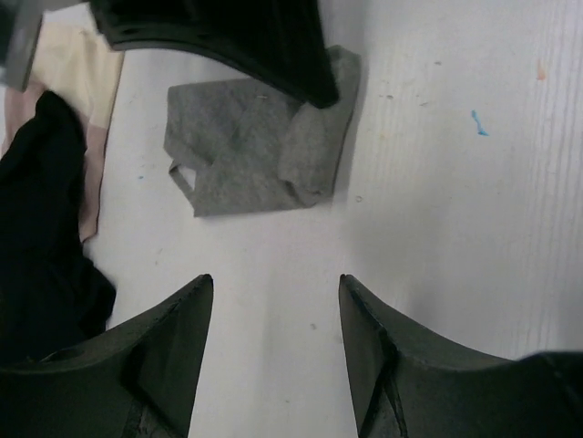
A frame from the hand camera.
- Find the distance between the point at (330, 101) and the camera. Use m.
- About 0.21 metres
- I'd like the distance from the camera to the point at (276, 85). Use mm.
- About 198 millimetres
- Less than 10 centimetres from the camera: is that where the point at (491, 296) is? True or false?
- False
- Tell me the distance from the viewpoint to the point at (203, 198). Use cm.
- About 26 centimetres
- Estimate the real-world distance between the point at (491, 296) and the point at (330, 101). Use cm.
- About 14 centimetres
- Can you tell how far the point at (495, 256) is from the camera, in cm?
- About 19 centimetres
